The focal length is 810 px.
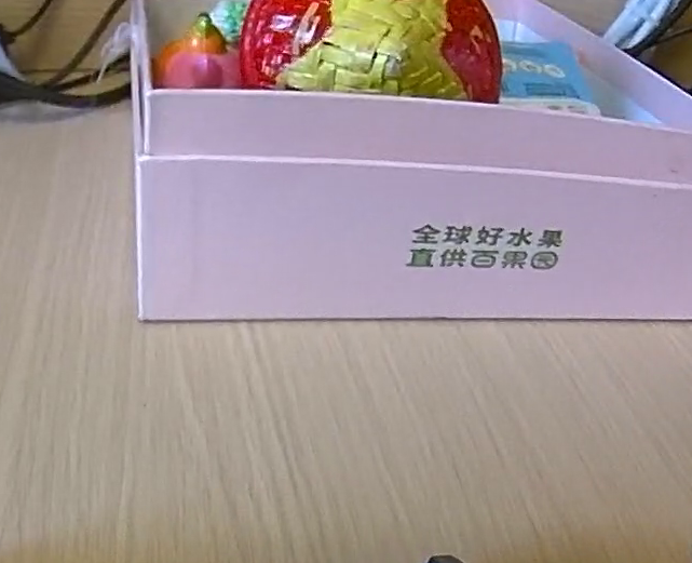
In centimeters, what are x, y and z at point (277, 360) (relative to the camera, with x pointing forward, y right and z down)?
(22.2, -1.9, 2.1)

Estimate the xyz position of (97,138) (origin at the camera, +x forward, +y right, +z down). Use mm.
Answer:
(335, -104, -63)

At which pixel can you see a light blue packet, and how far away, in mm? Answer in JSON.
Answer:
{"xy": [547, 76], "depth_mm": 308}

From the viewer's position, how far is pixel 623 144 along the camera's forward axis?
230mm

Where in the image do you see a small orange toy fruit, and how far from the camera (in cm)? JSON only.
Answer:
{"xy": [202, 62], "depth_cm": 24.1}

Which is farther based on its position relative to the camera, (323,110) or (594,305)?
(594,305)

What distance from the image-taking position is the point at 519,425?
8.38 inches

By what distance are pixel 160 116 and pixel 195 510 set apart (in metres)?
0.098

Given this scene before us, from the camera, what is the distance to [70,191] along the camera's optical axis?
0.290 metres

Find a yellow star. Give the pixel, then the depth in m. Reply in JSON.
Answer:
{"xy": [369, 27], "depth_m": 0.217}

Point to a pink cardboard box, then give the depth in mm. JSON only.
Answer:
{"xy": [434, 243], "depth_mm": 236}

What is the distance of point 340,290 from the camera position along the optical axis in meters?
0.236

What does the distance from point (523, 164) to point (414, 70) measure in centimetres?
4.0

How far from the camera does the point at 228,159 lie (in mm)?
208

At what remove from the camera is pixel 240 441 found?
0.631 feet

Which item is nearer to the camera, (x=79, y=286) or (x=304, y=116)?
(x=304, y=116)

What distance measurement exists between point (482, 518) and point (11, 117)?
0.927 ft

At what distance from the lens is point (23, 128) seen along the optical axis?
33.9cm

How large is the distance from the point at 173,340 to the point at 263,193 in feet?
0.158

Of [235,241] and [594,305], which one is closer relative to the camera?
[235,241]

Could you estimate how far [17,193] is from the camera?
28.4 centimetres
